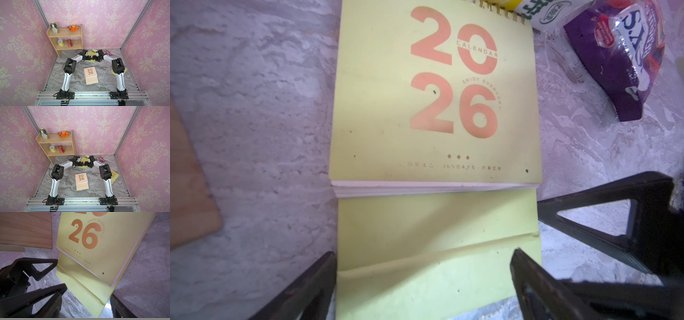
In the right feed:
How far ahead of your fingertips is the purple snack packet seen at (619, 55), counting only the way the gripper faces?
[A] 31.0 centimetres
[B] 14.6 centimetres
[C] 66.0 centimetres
[B] 14.6 centimetres
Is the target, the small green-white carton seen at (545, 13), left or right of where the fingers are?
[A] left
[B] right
[B] right
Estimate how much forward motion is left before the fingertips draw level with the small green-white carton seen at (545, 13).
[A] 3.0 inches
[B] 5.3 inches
[B] 5.3 inches
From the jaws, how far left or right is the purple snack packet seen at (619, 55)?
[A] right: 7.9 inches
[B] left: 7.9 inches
[A] right: 7.9 inches
